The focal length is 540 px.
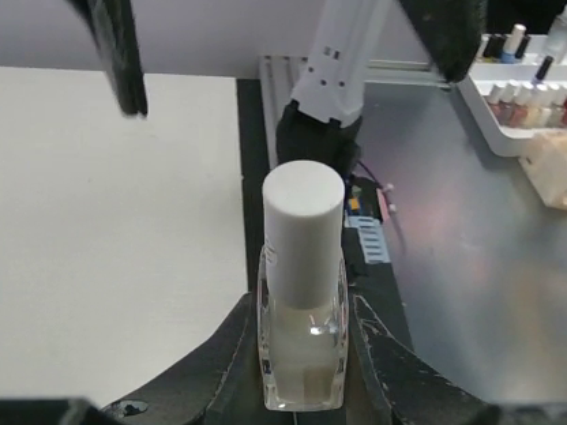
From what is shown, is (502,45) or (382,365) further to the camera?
(502,45)

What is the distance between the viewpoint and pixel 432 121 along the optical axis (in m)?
0.802

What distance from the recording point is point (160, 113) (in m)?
0.749

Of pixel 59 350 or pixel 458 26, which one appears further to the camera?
pixel 59 350

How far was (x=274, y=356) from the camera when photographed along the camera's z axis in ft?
0.399

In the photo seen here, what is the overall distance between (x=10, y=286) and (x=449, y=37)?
0.540 m

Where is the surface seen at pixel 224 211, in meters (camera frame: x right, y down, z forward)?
(-0.070, 0.000, 0.645)

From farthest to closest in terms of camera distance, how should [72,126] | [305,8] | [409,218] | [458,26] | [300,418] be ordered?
[305,8] > [72,126] > [409,218] > [300,418] > [458,26]

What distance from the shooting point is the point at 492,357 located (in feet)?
1.796

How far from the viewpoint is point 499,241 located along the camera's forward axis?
2.158ft

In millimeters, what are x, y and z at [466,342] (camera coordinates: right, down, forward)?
(197, 139, 556)

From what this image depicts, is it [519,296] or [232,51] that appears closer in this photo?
[519,296]

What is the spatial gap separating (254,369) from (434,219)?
59.6 cm

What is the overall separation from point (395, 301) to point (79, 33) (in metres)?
0.601

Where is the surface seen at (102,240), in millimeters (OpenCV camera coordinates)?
(-198, 31, 598)

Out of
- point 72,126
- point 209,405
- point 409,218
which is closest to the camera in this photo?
point 209,405

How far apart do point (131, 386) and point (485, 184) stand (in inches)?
20.44

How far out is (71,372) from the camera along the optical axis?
495 mm

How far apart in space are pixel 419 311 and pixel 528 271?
16.3cm

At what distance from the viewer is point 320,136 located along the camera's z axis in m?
0.543

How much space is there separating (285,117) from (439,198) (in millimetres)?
258

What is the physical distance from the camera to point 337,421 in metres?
0.485

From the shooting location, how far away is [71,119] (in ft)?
2.369
